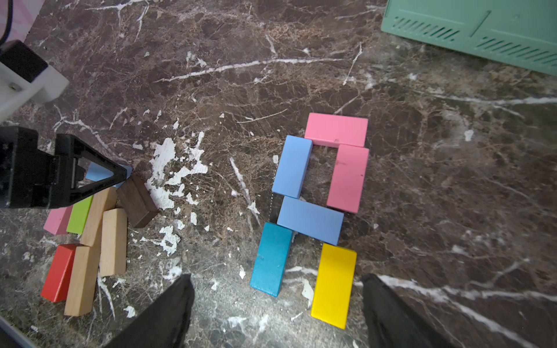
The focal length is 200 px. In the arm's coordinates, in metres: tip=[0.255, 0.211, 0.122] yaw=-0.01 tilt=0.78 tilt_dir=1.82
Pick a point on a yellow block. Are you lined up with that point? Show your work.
Yellow block: at (337, 265)
Spot straight below the gripper: (304, 259)
Gap right in the image ≈ 0.032 m
Gap up in the image ≈ -0.003 m
Image right, in the arm's axes = (cos(yaw), sin(yaw)) = (cos(-0.01), sin(-0.01)) = (1.000, -0.010)
Image up, in the arm's axes = (-sin(yaw), cos(yaw)) = (0.010, 1.000)
Move = gap right · image right + gap up · image up = 0.032 · (1.000, -0.010) + (-0.003) · (0.010, 1.000) = (0.032, -0.003) m
Target = tip + move = (0.255, 0.211) + (0.032, -0.003) = (0.287, 0.208) m
Length of the move = √(0.032² + (-0.003)²) = 0.032 m
Lined up (within 0.02 m)? 0.032 ≥ 0.02, so no
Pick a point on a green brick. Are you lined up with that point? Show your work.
Green brick: at (80, 212)
Spot straight below the gripper: (304, 259)
Gap right in the image ≈ -0.300 m
Gap up in the image ≈ 0.048 m
Image right, in the arm's axes = (cos(yaw), sin(yaw)) = (cos(-0.01), sin(-0.01)) = (1.000, -0.010)
Image up, in the arm's axes = (-sin(yaw), cos(yaw)) = (0.010, 1.000)
Move = gap right · image right + gap up · image up = -0.300 · (1.000, -0.010) + 0.048 · (0.010, 1.000) = (-0.300, 0.051) m
Target = tip + move = (0.255, 0.211) + (-0.300, 0.051) = (-0.045, 0.262) m
Length of the move = √((-0.300)² + 0.051²) = 0.304 m
Lined up (within 0.02 m)? 0.304 ≥ 0.02, so no
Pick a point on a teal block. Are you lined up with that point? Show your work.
Teal block: at (269, 265)
Spot straight below the gripper: (304, 259)
Gap right in the image ≈ -0.033 m
Gap up in the image ≈ -0.005 m
Image right, in the arm's axes = (cos(yaw), sin(yaw)) = (cos(-0.01), sin(-0.01)) = (1.000, -0.010)
Image up, in the arm's axes = (-sin(yaw), cos(yaw)) = (0.010, 1.000)
Move = gap right · image right + gap up · image up = -0.033 · (1.000, -0.010) + (-0.005) · (0.010, 1.000) = (-0.033, -0.005) m
Target = tip + move = (0.255, 0.211) + (-0.033, -0.005) = (0.222, 0.206) m
Length of the move = √((-0.033)² + (-0.005)²) = 0.033 m
Lined up (within 0.02 m)? 0.033 ≥ 0.02, so no
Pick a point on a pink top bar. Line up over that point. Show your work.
Pink top bar: at (331, 131)
Spot straight below the gripper: (304, 259)
Gap right in the image ≈ 0.035 m
Gap up in the image ≈ 0.119 m
Image right, in the arm's axes = (cos(yaw), sin(yaw)) = (cos(-0.01), sin(-0.01)) = (1.000, -0.010)
Image up, in the arm's axes = (-sin(yaw), cos(yaw)) = (0.010, 1.000)
Move = gap right · image right + gap up · image up = 0.035 · (1.000, -0.010) + 0.119 · (0.010, 1.000) = (0.036, 0.119) m
Target = tip + move = (0.255, 0.211) + (0.036, 0.119) = (0.291, 0.330) m
Length of the move = √(0.036² + 0.119²) = 0.124 m
Lined up before moving (within 0.02 m)? 0.124 ≥ 0.02, so no
